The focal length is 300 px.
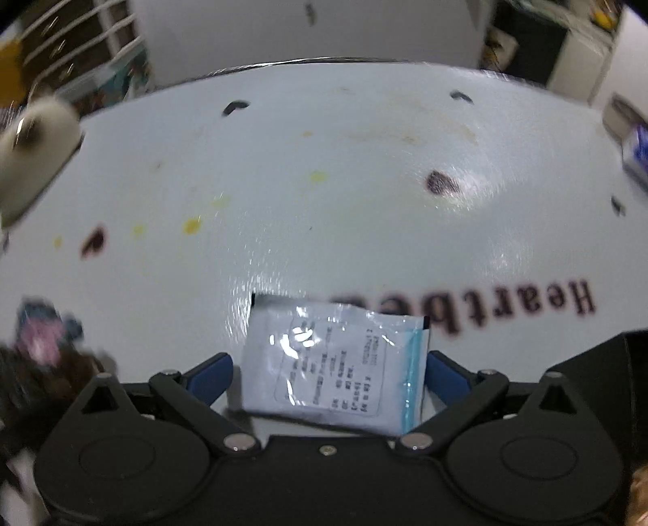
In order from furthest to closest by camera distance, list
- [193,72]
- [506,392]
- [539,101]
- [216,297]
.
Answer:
[193,72]
[539,101]
[216,297]
[506,392]

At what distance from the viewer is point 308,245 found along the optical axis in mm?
187

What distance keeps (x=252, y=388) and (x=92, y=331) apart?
0.13 meters

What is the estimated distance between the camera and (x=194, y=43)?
66.2cm

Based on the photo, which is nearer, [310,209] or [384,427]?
[384,427]

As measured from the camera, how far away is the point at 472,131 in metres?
0.25

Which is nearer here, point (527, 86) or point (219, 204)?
point (219, 204)

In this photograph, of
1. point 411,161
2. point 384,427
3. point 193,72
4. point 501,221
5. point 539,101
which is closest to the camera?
point 384,427

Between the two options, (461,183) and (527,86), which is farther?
(527,86)

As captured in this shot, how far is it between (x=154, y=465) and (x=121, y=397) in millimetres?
32

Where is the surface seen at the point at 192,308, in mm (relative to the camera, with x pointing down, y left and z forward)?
(17, 84, 168)

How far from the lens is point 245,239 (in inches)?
7.49

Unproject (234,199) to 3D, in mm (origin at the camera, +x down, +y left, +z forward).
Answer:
(-60, 70, 207)

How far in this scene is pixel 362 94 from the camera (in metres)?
0.28

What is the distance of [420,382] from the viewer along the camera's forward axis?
0.13m

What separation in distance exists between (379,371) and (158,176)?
9.46 inches

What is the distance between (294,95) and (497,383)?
31.7 centimetres

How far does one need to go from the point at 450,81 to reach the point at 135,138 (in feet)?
1.27

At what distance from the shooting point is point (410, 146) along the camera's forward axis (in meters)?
0.23

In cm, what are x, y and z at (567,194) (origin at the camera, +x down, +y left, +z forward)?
(-8.3, -22.5, 21.2)

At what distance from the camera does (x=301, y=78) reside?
0.30m

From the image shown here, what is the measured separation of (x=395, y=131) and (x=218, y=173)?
6.18 inches

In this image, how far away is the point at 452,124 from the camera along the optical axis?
0.25m
